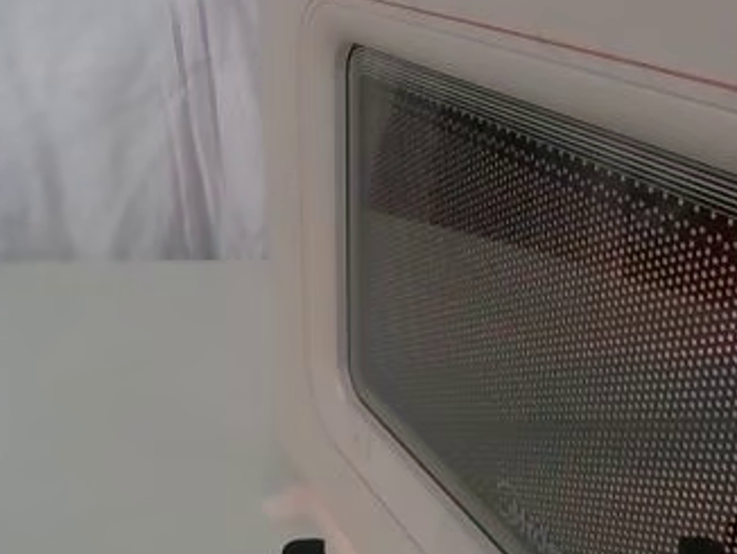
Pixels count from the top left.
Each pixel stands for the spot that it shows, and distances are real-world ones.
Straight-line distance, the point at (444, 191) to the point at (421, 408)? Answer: 7.6 cm
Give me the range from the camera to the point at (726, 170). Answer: 16.6 cm
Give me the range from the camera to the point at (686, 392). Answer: 18.4 cm
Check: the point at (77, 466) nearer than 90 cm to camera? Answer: yes
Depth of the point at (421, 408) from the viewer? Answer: 28.8 cm
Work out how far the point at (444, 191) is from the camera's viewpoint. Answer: 25.2 cm
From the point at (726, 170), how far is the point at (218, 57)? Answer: 55.4 cm
